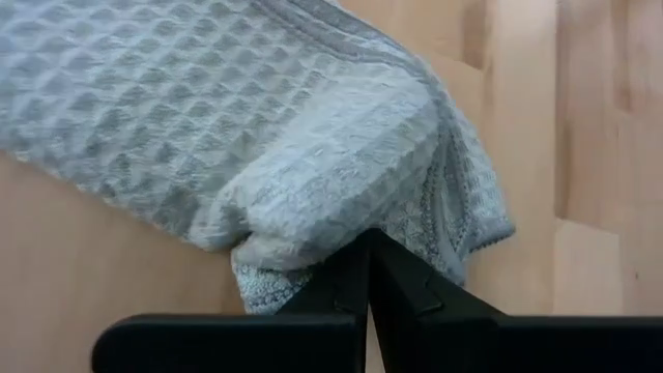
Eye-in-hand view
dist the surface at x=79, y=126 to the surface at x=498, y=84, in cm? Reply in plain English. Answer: The surface at x=79, y=126 and the surface at x=498, y=84 are 16.2 cm apart.
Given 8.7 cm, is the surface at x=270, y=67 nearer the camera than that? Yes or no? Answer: no
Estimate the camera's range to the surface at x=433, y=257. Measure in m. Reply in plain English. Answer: In this image, the depth of the surface at x=433, y=257 is roughly 0.109 m.
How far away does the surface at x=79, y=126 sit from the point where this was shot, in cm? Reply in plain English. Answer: Measured from the camera, the surface at x=79, y=126 is 8.9 cm away.
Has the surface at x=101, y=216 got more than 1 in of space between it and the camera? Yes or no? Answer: yes
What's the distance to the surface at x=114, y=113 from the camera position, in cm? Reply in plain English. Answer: Seen from the camera, the surface at x=114, y=113 lies at a depth of 9.2 cm.
